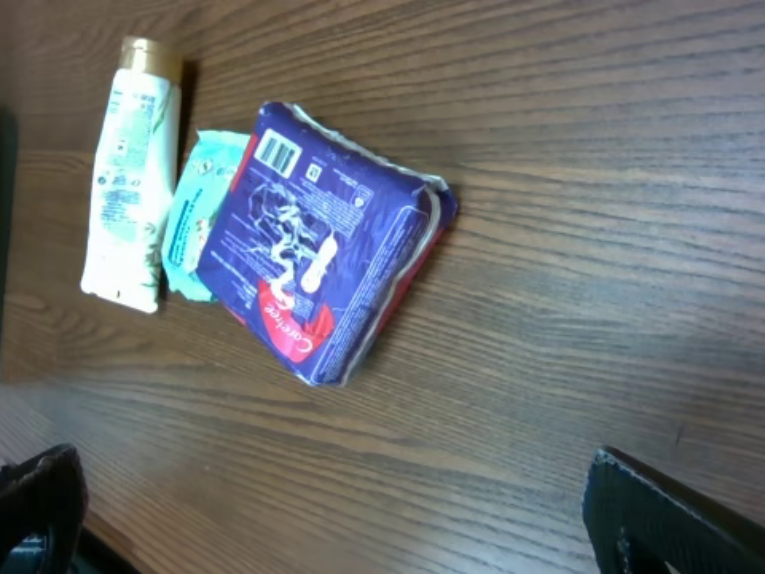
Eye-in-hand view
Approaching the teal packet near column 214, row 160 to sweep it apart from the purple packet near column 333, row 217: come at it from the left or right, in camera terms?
Right
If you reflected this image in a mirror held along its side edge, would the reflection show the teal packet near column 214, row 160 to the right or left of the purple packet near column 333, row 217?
Right
